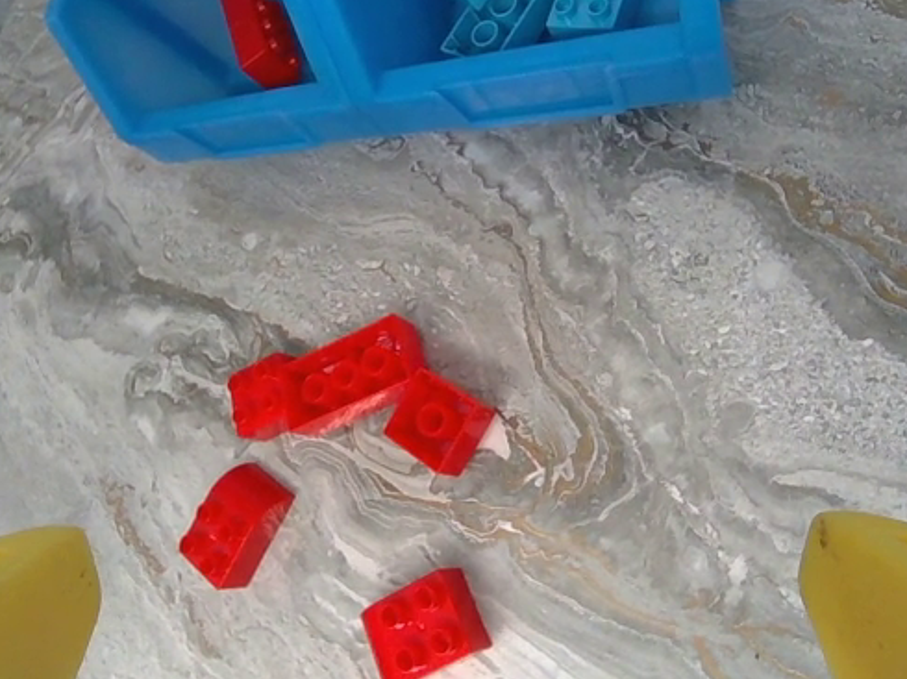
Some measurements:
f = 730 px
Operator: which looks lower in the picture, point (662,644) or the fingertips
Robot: Point (662,644)
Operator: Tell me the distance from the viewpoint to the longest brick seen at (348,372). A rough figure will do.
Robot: ~318 millimeters
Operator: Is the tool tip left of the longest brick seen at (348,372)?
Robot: No
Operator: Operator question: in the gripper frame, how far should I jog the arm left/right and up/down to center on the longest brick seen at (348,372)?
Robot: Left: 41 millimeters, then down: 101 millimeters
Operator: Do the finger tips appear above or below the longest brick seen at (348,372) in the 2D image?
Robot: Below
